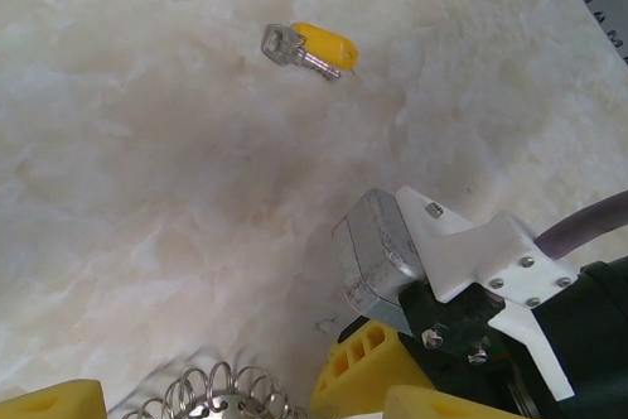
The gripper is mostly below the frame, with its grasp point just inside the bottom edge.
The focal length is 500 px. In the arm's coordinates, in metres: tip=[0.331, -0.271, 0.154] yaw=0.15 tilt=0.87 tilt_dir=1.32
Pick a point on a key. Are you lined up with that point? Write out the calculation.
Key: at (281, 46)
Going straight down, the gripper lands at: (107, 398)
Error right in the picture ≈ 0.083 m
Error up in the picture ≈ 0.203 m
Picture right, in the arm's axes = (cos(yaw), sin(yaw)) = (cos(0.15), sin(0.15)) = (0.989, 0.149)
Picture up, in the arm's axes = (-sin(yaw), cos(yaw)) = (-0.149, 0.989)
Move = error right * picture right + error up * picture up = 0.083 * (0.989, 0.149) + 0.203 * (-0.149, 0.989) = (0.052, 0.213) m
Target = tip + move = (0.331, -0.271) + (0.052, 0.213) = (0.383, -0.058) m
Distance to move = sqrt(0.052^2 + 0.213^2) = 0.219 m
Lined up (within 0.02 m)? 0.219 >= 0.02, so no
